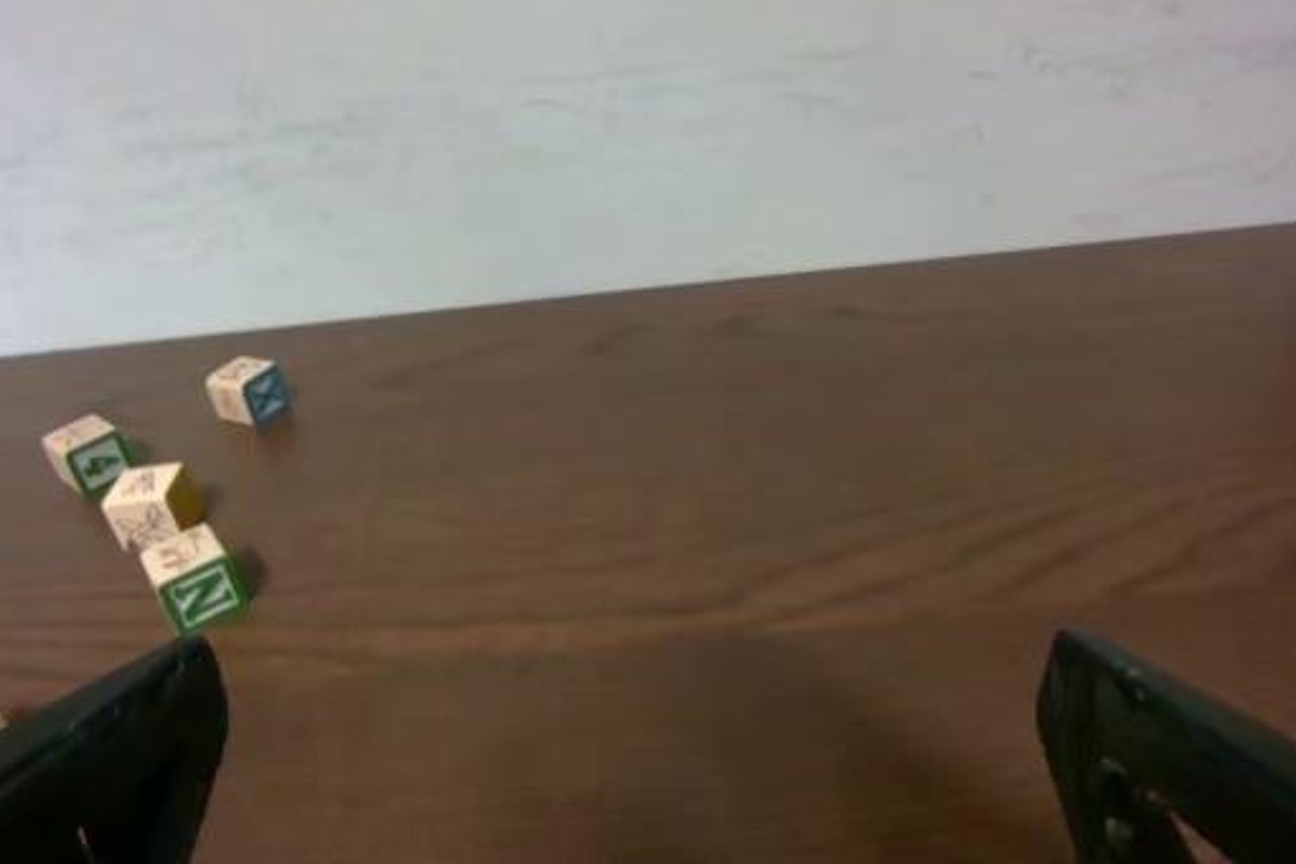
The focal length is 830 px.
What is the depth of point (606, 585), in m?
0.350
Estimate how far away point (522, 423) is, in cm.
46.9
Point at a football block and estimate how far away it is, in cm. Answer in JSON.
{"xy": [191, 567], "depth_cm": 33.9}
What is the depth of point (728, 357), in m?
0.511
